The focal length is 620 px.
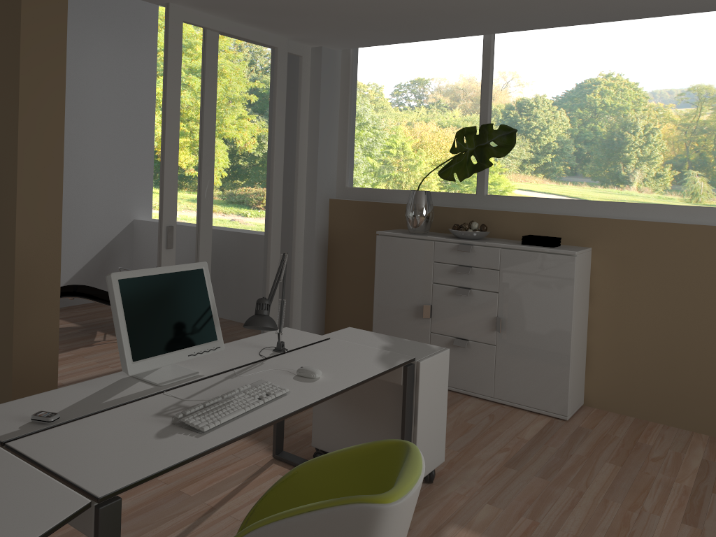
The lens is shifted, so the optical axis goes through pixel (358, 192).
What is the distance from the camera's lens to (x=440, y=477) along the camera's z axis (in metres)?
3.14

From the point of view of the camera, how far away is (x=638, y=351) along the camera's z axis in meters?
4.05

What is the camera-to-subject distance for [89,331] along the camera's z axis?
5606mm

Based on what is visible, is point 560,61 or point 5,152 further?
point 560,61

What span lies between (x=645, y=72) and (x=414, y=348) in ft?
8.25

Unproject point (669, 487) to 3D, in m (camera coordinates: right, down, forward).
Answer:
(1.59, 1.51, 3.14)

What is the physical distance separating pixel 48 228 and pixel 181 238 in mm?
1028

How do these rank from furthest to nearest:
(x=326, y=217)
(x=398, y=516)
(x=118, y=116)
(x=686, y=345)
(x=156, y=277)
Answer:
(x=118, y=116) → (x=326, y=217) → (x=686, y=345) → (x=156, y=277) → (x=398, y=516)

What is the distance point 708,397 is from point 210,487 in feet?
9.89

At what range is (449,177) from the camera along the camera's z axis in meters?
4.59

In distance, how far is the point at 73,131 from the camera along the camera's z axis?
21.3 feet

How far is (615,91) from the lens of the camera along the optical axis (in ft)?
13.9

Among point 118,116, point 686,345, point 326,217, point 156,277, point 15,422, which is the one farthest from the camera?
point 118,116

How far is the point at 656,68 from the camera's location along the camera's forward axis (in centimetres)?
408

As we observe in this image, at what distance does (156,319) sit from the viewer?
7.86ft

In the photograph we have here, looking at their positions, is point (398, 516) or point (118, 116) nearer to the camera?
point (398, 516)

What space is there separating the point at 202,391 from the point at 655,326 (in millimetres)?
3028

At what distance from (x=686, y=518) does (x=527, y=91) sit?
2.86 m

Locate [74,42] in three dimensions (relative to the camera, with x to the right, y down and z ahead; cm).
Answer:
(-298, -158, 647)

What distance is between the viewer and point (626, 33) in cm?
420

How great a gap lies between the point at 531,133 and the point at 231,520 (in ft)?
10.6

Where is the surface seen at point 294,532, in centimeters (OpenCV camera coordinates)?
(-15, 78, 142)
